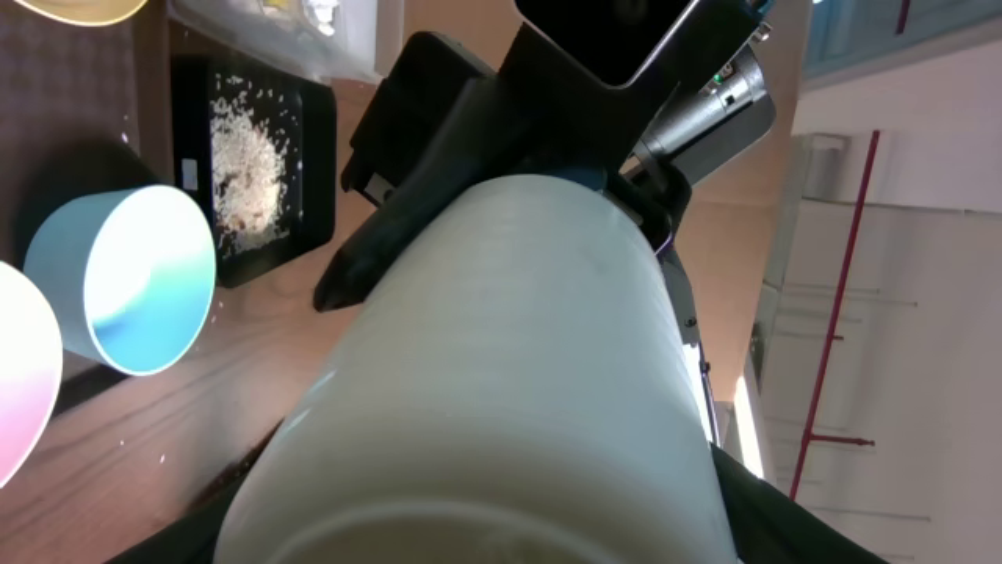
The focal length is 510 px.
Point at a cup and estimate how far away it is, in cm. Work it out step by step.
Position in the image: (119, 263)
Edge pixels: (109, 193), (136, 375)
Size in the image = √((136 - 109)² + (375 - 193)²) = 184 px
True size ≈ 11.1 cm
Depth = focal length × true size / size in the image = 510 × 11.1 / 184 = 30.8 cm
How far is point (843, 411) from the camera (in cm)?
291.1
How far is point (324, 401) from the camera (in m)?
0.06
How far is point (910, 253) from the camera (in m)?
2.70
